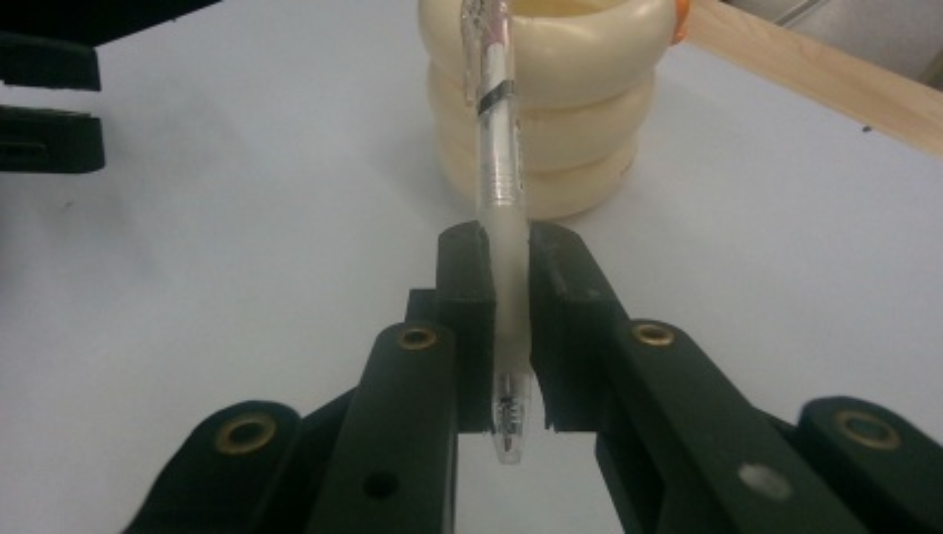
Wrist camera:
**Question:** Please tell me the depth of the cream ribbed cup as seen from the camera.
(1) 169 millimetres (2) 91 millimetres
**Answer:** (1) 169 millimetres

